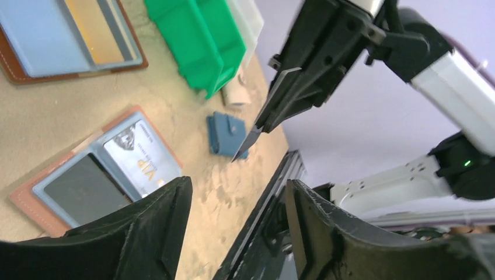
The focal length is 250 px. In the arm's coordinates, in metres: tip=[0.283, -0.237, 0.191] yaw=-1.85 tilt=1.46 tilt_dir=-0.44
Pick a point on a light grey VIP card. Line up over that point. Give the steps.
Light grey VIP card: pixel (146, 163)
Going straight down, the gripper lands at: (76, 219)
Offset right in the picture ~ 0.045 m
Offset up in the picture ~ 0.071 m
Picture right, in the arm's axes = (cos(yaw), sin(yaw)) = (cos(-1.85), sin(-1.85)) = (-0.276, -0.961)
Picture up, in the arm's axes = (-sin(yaw), cos(yaw)) = (0.961, -0.276)
Move = offset right * picture right + offset up * picture up = 0.045 * (-0.276, -0.961) + 0.071 * (0.961, -0.276) = (0.056, -0.063) m
Goal = tip + move = (0.283, -0.237) + (0.056, -0.063) = (0.339, -0.300) m
Length of the move = sqrt(0.056**2 + (-0.063)**2) = 0.084 m
Already lined up (within 0.02 m)? 0.084 >= 0.02, so no
